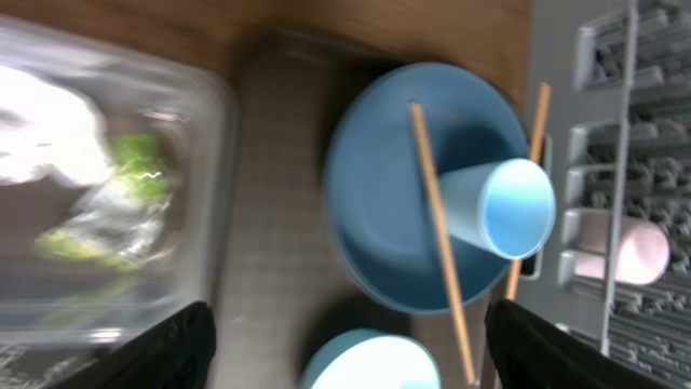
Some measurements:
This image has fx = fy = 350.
Input: What is the direct line distance between the point at [209, 208] and the point at [77, 318]? (in centimetres) Just the number.
Output: 11.1
Input: Depth estimate for the green-and-white wrapper, please. (in centimetres) Just the number.
Output: 20.9
